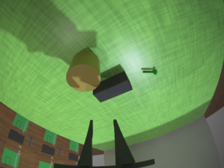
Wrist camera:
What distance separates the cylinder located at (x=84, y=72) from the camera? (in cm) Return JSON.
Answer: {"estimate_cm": 11.3}
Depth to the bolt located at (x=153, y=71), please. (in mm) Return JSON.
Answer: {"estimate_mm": 166}
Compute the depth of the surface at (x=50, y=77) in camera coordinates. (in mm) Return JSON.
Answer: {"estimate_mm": 156}
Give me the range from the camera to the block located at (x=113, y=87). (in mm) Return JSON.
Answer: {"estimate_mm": 155}
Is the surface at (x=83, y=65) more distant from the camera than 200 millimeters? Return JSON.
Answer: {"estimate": false}
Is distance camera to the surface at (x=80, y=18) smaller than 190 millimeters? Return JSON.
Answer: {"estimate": true}
